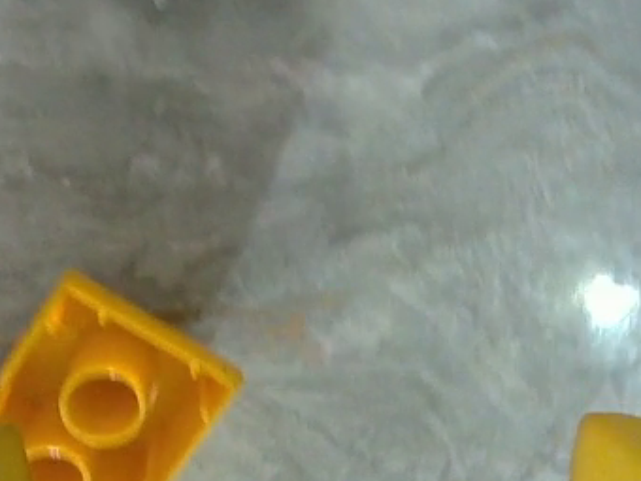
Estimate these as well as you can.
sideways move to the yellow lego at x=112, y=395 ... 1 in left.
